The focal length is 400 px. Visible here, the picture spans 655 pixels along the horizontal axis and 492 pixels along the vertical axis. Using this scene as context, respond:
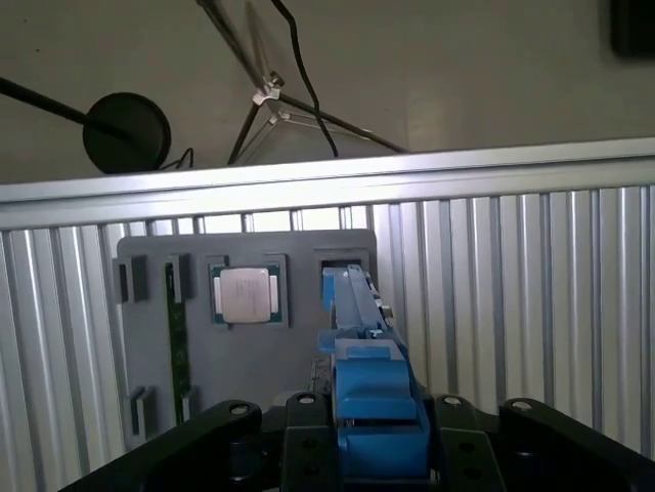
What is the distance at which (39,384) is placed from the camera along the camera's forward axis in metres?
0.338

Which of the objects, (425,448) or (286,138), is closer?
(425,448)

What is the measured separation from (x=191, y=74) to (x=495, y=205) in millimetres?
1043

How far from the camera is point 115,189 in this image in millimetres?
323

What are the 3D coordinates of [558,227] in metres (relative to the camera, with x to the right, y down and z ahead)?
(0.185, -0.017, 0.322)

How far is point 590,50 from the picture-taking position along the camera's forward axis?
3.550 feet

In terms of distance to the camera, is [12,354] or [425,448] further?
[12,354]

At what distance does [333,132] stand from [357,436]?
105.8 centimetres

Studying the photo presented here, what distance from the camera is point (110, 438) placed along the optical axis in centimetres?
34.1

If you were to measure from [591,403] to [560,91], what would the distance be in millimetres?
1027

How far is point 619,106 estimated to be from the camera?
3.584ft

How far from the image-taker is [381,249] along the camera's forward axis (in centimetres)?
32.5

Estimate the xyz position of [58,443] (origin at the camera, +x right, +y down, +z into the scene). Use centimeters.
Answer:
(-23.3, 16.8, 34.2)

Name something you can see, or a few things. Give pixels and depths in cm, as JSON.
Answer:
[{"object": "chip", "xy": [247, 293], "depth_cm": 30.8}]

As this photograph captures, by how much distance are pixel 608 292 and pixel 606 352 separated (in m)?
0.050

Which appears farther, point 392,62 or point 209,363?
point 392,62

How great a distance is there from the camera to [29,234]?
1.075ft

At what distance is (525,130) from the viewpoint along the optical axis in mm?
1096
